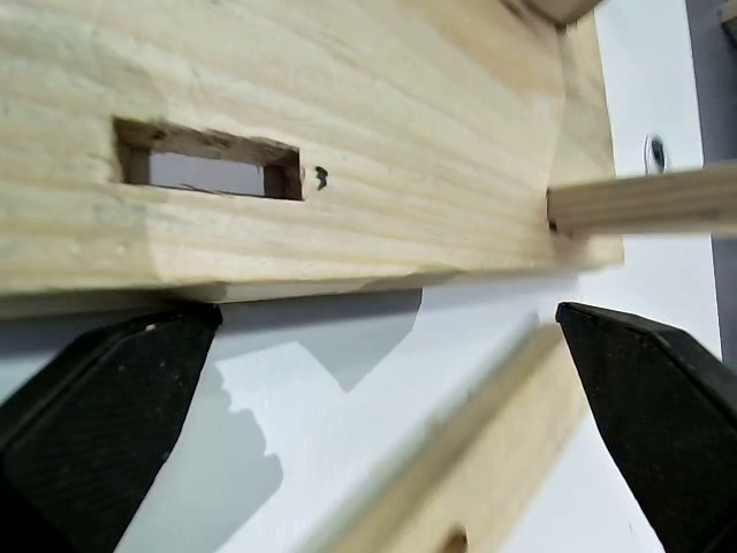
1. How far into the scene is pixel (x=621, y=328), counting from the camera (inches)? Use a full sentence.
Pixel (x=621, y=328) lies at roughly 2.9 in from the camera.
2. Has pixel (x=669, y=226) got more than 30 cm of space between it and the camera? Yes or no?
No.
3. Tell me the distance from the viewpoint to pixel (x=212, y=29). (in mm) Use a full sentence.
The estimated depth of pixel (x=212, y=29) from the camera is 69 mm.
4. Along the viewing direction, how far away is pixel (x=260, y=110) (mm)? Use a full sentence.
Pixel (x=260, y=110) appears at a camera distance of 74 mm.
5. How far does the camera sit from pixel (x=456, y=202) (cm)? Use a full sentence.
From the lens, pixel (x=456, y=202) is about 11.0 cm away.
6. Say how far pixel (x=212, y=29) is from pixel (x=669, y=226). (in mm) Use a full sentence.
The estimated distance from pixel (x=669, y=226) to pixel (x=212, y=29) is 144 mm.
